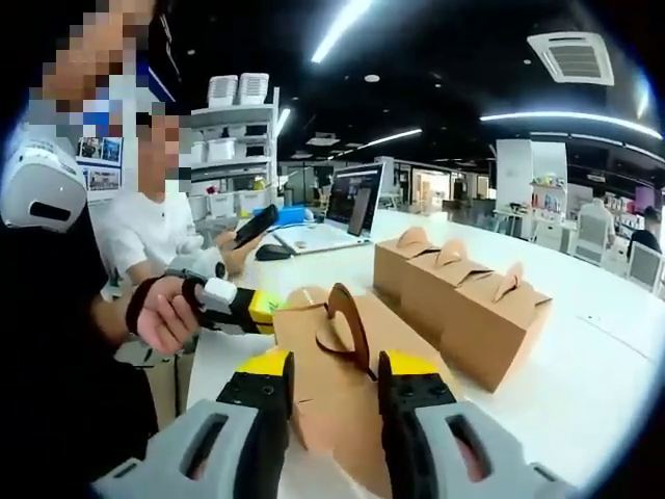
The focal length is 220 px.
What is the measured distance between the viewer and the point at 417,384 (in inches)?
2.99

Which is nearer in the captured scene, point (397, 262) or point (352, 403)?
point (352, 403)

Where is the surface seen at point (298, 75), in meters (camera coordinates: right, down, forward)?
(-0.545, -2.547, 2.395)

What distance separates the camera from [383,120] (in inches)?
156.79

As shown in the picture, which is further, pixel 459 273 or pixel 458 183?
pixel 458 183

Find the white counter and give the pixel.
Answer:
(582, 365)

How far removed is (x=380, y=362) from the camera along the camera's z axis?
10.8 centimetres

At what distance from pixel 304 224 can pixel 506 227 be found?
4.07m

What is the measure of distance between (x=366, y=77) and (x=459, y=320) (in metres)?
3.41

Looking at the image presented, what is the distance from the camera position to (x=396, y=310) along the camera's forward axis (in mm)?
318

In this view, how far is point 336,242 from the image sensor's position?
65.7 cm

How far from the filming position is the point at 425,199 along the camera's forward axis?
17.265 feet

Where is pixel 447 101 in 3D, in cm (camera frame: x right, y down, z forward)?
(186.2, -250.8, 269.2)

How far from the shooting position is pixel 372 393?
9.8 cm

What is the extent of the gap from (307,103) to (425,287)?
4201 millimetres

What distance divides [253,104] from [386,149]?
4321 mm

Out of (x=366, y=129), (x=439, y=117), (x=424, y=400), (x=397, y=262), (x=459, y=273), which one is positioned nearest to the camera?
(x=424, y=400)

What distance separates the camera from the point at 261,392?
7.0cm
